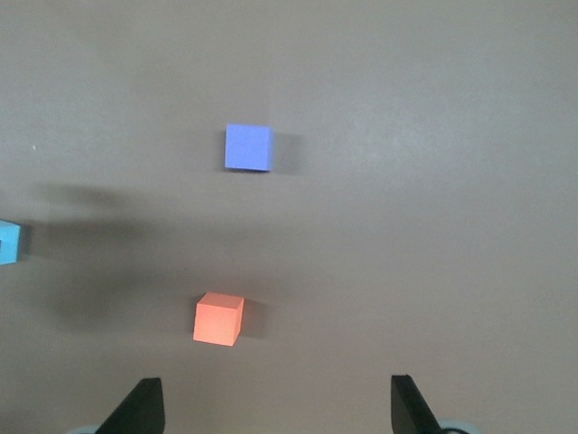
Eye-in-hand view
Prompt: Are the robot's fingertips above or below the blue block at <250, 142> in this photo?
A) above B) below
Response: B

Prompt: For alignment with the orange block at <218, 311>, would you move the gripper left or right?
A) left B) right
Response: A

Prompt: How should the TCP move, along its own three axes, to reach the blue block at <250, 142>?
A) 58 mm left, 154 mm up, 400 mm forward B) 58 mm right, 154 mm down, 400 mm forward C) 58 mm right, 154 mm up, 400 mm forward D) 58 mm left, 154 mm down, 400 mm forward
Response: A

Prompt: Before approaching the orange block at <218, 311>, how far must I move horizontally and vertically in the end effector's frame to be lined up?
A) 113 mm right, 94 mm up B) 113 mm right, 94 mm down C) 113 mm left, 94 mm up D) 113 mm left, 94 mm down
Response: D

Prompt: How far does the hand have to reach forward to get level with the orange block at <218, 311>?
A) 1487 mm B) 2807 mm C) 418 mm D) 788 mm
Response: C

